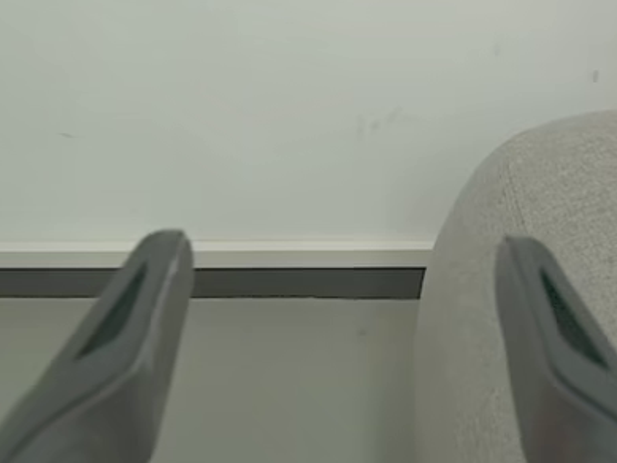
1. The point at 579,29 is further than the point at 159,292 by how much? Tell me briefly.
55 cm more distance.
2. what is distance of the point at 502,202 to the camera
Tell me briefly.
Maybe 41 cm.
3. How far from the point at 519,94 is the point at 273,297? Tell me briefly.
Looks like 33 cm.
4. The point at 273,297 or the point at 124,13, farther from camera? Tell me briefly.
The point at 273,297 is the more distant one.
